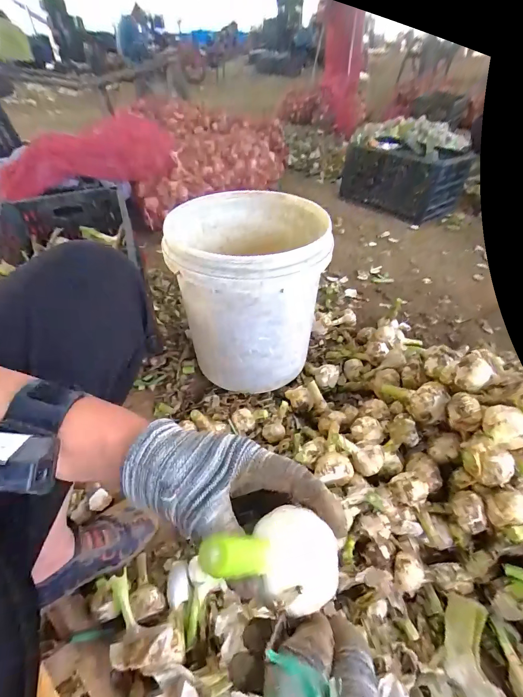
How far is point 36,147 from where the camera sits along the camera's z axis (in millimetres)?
882

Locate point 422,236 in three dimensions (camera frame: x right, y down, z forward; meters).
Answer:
(0.615, -0.428, 1.262)

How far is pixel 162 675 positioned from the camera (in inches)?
14.77

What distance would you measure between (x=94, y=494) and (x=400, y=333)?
2.427 ft

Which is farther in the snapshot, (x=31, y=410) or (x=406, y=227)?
(x=406, y=227)

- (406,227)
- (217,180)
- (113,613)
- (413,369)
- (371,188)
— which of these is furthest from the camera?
(371,188)

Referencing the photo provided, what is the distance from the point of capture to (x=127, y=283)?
1.164 feet

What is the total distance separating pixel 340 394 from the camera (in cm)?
73.4

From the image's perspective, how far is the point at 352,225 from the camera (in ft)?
4.436

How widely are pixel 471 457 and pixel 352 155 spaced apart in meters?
1.412

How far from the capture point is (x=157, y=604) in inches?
17.25

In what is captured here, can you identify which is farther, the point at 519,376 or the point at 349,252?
the point at 349,252

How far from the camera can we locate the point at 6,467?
0.183 m

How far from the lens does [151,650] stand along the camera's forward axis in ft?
1.258

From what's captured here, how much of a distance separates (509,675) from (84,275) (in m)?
0.696

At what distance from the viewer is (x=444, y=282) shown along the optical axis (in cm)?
105.4

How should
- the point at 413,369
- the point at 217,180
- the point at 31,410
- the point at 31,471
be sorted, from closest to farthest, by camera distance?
1. the point at 31,471
2. the point at 31,410
3. the point at 413,369
4. the point at 217,180

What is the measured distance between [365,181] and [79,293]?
4.824 feet

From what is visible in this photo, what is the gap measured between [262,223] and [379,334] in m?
0.355

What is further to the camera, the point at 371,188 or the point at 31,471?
the point at 371,188

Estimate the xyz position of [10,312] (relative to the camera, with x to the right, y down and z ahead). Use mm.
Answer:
(-256, -37, 337)

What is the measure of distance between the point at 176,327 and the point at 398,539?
67.0cm

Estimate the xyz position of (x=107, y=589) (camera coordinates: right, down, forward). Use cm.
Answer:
(-20.5, 32.3, 44.1)
